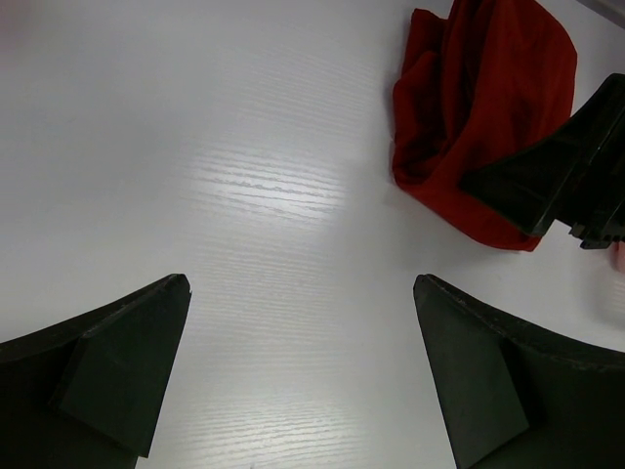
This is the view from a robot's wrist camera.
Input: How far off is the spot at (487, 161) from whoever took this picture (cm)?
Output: 30.3cm
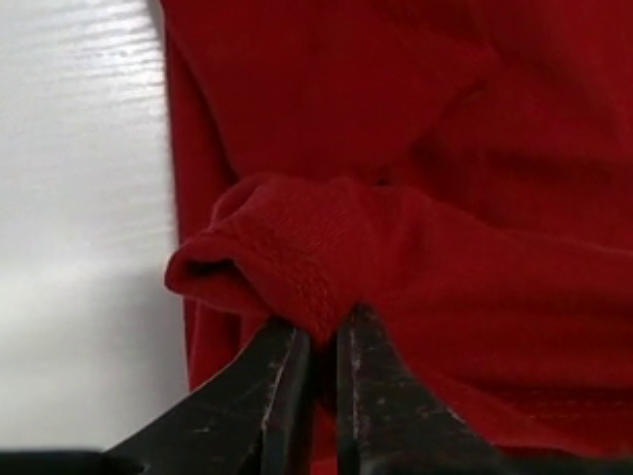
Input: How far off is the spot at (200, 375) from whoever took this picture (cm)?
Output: 23.1cm
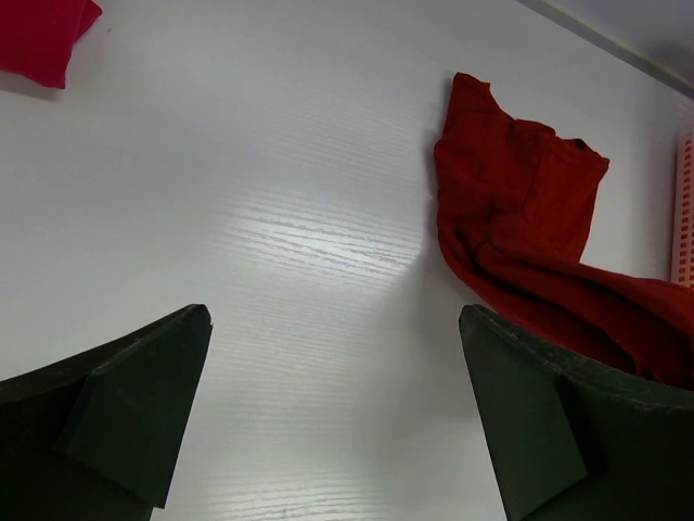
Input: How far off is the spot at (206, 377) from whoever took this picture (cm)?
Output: 28.8cm
